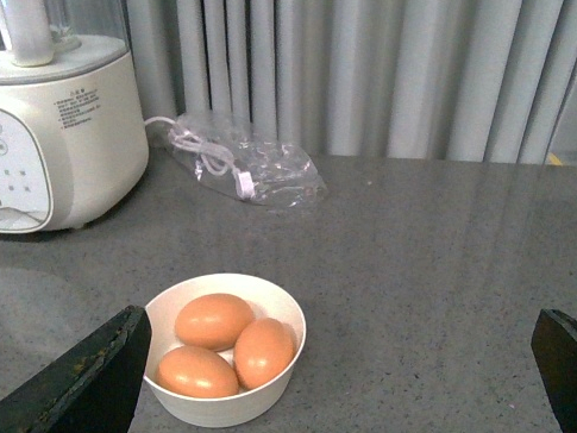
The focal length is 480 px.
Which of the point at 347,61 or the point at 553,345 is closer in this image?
the point at 553,345

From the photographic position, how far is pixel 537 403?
32.5 centimetres

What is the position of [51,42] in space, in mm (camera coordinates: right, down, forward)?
(-215, -158, 429)

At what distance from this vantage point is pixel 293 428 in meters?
0.308

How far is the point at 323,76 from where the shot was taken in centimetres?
67.1

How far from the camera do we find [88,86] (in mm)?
447

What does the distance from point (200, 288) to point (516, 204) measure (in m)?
0.412

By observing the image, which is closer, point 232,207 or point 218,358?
point 218,358

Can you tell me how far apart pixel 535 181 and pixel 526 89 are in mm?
123

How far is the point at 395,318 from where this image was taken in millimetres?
398

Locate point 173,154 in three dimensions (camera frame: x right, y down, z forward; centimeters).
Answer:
(-16.5, -8.9, 67.9)

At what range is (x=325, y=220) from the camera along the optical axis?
53.8 centimetres

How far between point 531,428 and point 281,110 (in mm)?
496

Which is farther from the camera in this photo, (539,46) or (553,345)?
(539,46)

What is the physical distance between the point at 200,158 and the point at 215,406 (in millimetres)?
397

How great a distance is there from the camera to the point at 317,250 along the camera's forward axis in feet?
1.594

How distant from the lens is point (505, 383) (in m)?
0.340

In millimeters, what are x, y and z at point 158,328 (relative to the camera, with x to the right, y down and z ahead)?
(-94, 82, 345)

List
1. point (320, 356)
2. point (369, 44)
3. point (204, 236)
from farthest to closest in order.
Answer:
point (369, 44) > point (204, 236) > point (320, 356)

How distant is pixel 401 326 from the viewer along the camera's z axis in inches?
15.35

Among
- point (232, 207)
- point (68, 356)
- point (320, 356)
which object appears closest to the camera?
point (68, 356)

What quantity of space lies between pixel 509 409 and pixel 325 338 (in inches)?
5.49

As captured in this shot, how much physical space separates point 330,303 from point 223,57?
0.380 meters
